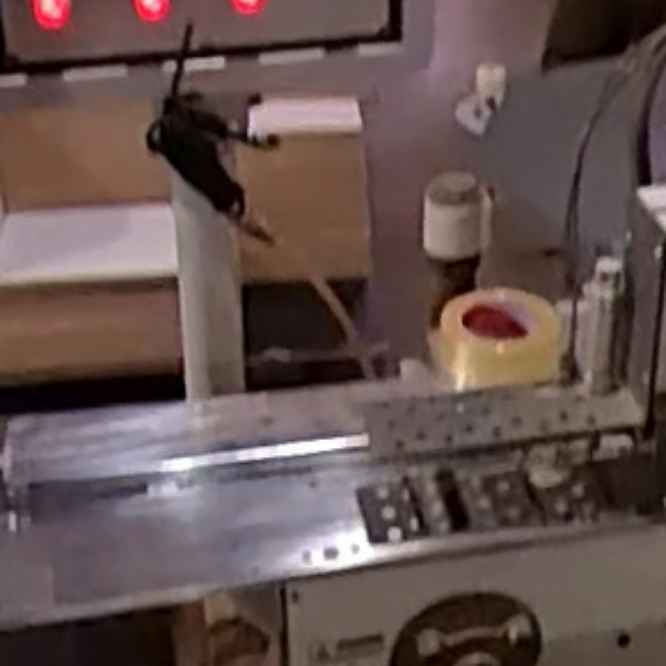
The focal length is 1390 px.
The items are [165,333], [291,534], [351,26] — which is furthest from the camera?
[165,333]

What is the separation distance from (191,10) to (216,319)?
1.112ft

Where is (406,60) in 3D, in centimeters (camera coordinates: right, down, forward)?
(7.0, -26.3, 132.6)

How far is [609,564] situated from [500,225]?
75.8cm

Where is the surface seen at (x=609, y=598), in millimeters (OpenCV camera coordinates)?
(242, 232, 1211)

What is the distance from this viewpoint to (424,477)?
1.216 meters

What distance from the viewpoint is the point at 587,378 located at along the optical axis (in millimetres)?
1190

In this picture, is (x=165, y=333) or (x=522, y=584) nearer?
(x=522, y=584)

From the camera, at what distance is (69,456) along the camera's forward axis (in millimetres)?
1271

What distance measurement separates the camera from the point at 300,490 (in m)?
1.244

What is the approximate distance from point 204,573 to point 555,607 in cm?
30.5

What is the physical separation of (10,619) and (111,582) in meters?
0.081

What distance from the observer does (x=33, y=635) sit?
1.134m

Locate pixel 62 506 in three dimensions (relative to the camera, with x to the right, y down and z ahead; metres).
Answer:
(-0.232, 0.150, 1.246)

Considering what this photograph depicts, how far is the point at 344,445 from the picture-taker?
1248 mm

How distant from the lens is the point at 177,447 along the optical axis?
126.2cm

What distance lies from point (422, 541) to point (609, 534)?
16.5 centimetres

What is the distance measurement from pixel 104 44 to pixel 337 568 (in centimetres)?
49.7

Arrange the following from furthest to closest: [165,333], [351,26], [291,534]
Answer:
[165,333]
[351,26]
[291,534]

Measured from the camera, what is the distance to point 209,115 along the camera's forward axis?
1279 mm

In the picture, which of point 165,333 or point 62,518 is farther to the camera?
point 165,333

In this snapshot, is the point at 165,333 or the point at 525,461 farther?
the point at 165,333

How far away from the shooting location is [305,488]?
4.084 feet
